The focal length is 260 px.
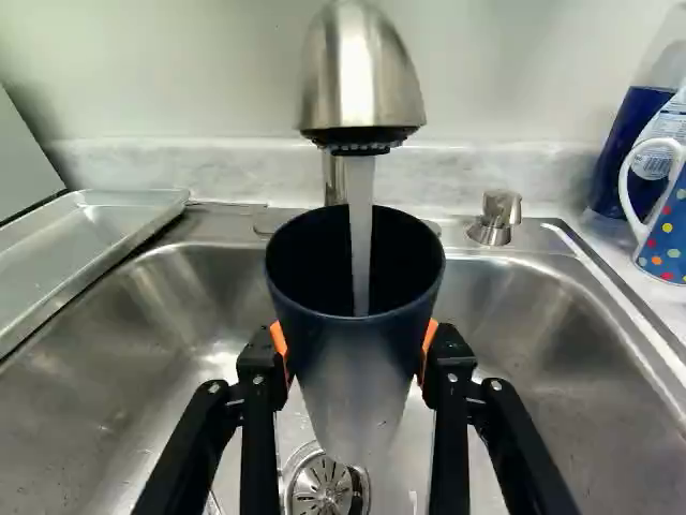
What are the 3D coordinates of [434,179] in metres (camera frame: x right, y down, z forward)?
(0.121, -0.134, 0.380)

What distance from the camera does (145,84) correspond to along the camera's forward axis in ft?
1.180

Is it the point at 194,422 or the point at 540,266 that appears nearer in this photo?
the point at 194,422

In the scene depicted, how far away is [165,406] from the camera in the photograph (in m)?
0.351

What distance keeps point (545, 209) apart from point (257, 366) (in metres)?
0.448

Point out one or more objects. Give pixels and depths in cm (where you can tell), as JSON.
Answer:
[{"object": "flat tray", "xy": [79, 251], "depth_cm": 32.9}, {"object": "metal sink", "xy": [118, 376], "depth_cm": 29.3}, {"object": "shiny tap", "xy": [364, 75], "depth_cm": 8.7}, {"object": "dark blue cup", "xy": [334, 349]}, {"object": "little metal knob", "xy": [495, 220], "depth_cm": 30.8}]

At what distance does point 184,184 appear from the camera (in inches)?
16.61

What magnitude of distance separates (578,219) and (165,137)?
0.633 metres

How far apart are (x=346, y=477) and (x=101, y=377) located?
30.4 centimetres

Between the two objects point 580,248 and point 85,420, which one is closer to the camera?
point 85,420

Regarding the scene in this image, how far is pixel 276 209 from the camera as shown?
1.310 ft

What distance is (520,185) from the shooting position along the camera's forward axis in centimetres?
37.2

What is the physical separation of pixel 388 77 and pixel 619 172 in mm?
356

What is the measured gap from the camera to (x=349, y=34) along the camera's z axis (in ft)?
0.293

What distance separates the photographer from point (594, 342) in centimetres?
24.4

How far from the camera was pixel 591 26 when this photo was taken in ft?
0.914

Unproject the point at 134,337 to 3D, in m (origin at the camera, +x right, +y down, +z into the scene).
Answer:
(-0.269, 0.083, 0.312)

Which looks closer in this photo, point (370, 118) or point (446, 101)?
point (370, 118)
